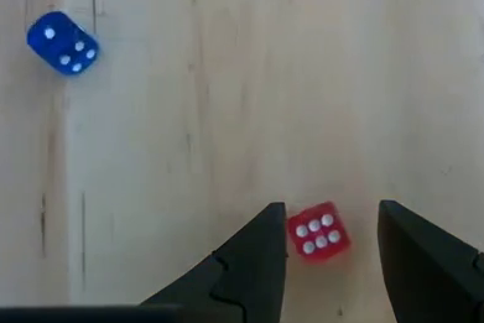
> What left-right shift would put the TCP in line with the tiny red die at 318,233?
0.6 centimetres to the left
